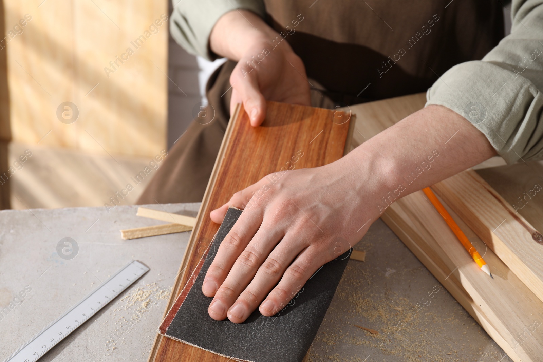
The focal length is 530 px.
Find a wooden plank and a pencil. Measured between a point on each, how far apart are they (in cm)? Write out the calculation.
Wooden plank: pixel (153, 230), depth ≈ 59.7 cm
Pencil: pixel (457, 230), depth ≈ 55.6 cm
Difference in the image plane ≈ 32.8 cm
Depth difference = 59.7 - 55.6 = 4.1 cm
Straight-line distance = √(difference in the image plane² + depth difference²) = √(32.8² + 4.1²) = 33.1 cm
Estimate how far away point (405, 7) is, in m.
0.674
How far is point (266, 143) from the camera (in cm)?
58.6
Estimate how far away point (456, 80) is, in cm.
54.0
